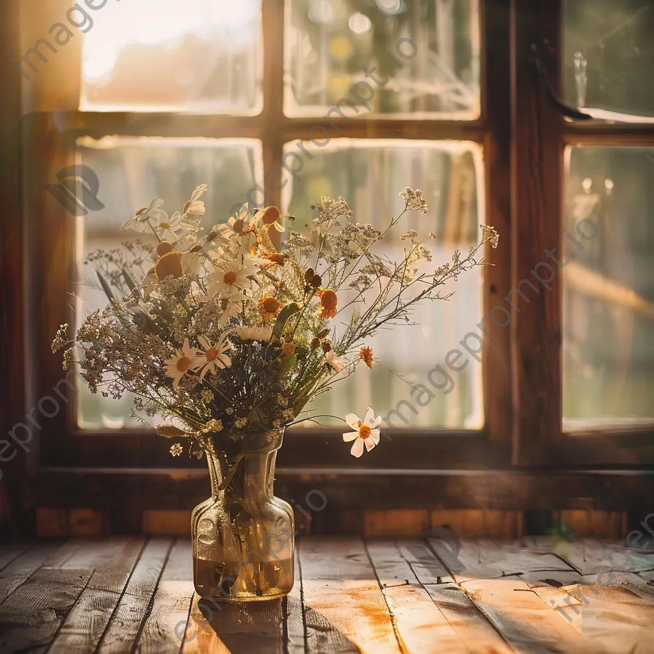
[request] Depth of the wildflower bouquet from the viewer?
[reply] Measured from the camera, the wildflower bouquet is 0.961 meters away.
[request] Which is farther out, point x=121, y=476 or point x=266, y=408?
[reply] Ranking point x=121, y=476 and point x=266, y=408 by depth, the farther comes out as point x=121, y=476.
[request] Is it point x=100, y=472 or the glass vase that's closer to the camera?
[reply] In the comparison between point x=100, y=472 and the glass vase, the closer to the camera is the glass vase.
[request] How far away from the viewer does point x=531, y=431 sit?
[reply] The estimated depth of point x=531, y=431 from the camera is 1.231 meters.
